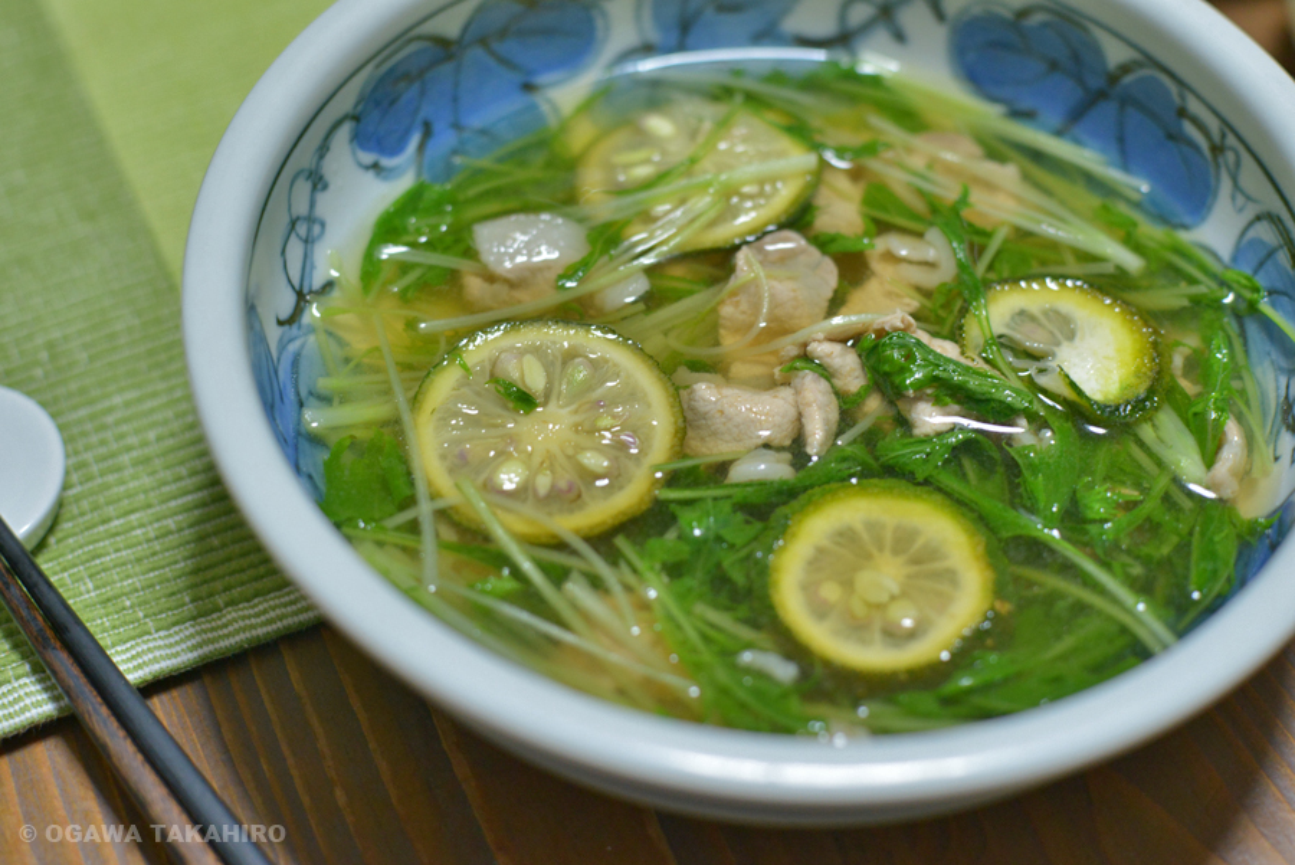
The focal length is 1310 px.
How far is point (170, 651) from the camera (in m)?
0.193
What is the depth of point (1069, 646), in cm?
18.5
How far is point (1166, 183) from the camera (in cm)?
23.5
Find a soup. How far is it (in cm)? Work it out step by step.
Position in the image: (796, 403)
Opposite edges: (328, 367), (1271, 446)
Apparent size = √((1271 - 328)² + (446 - 367)²) = 946 px
Actual size ≈ 14.9 cm
Distance from the camera = focal length × actual size / apparent size = 1310 × 14.9 / 946 = 20.6 cm
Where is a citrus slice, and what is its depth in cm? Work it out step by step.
Position in the image: (548, 425)
Opposite edges: (413, 413), (681, 436)
Apparent size = √((681 - 413)² + (436 - 413)²) = 269 px
Actual size ≈ 4.1 cm
Distance from the camera = focal length × actual size / apparent size = 1310 × 4.1 / 269 = 20.0 cm
